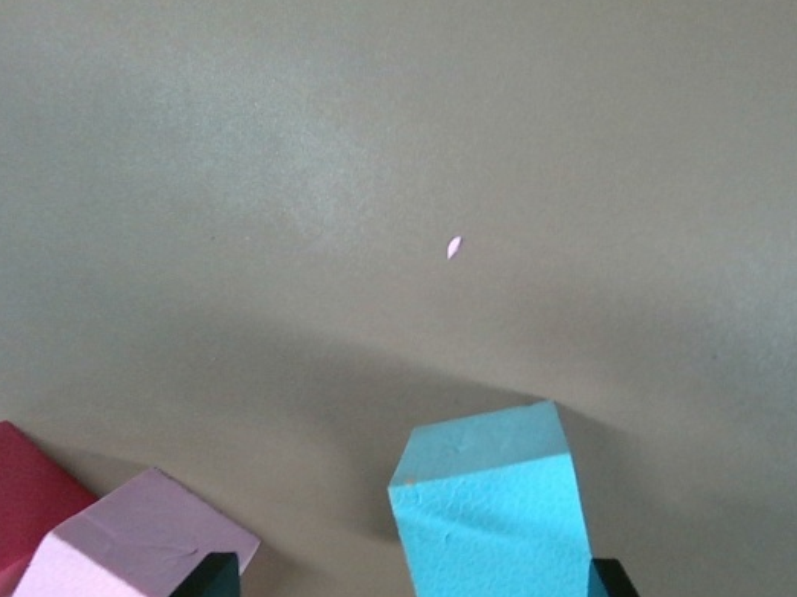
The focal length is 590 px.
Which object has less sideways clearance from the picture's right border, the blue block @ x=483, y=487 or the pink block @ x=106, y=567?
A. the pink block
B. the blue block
B. the blue block
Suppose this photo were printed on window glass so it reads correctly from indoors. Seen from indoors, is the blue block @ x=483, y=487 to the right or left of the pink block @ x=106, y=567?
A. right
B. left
A. right
